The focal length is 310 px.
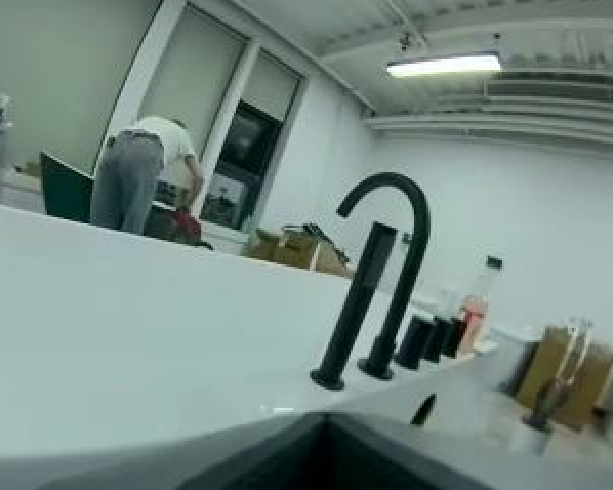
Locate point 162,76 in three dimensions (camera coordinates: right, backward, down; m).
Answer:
(-1.391, -2.662, -1.640)

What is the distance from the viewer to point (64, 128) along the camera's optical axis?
228.3 cm

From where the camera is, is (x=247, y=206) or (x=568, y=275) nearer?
(x=568, y=275)

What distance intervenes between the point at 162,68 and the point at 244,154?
125.9 cm

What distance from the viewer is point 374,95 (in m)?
3.826

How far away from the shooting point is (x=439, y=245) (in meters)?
3.357

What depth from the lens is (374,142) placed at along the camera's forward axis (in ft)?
14.161

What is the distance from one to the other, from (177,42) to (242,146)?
1.295 meters

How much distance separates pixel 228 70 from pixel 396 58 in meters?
1.782

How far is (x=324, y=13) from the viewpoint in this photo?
2.650 meters

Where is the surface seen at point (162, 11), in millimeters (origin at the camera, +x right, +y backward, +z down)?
(-1342, -2372, -2194)

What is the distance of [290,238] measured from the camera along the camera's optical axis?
9.633 feet

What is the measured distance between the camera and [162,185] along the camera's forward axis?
2960 millimetres

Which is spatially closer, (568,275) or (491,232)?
(568,275)

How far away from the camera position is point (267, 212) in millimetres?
3535

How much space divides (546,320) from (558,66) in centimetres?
225.7

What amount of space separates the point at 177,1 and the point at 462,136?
11.141 ft

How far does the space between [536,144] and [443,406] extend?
3.302m

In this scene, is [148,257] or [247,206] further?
[247,206]

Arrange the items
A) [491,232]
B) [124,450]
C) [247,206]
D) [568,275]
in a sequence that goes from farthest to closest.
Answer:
1. [247,206]
2. [491,232]
3. [568,275]
4. [124,450]

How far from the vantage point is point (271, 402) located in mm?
253

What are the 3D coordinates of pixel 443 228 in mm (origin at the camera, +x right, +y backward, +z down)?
(1573, -3356, -197)

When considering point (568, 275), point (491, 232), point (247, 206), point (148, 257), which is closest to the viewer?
point (148, 257)
